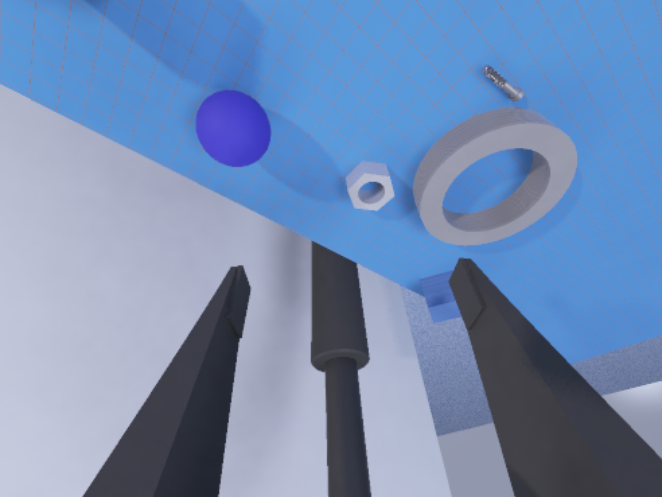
Judging from the image, how far is the spot at [311, 74] from the ball seen at [233, 128]? (in mm) Number only.
=> 60
the camera and the bolt seen at [502, 82] more than 300 millimetres apart?
=> No
How far is the block seen at [440, 296] from where the picture was taken? (in mm) Number only.
=> 310
Which is nearer to the camera, would you say: the nut seen at [372, 195] or the ball seen at [233, 128]?
=> ball
Which has the lower depth value, the spot at [150, 245] or the spot at [248, 51]?
=> spot at [248, 51]
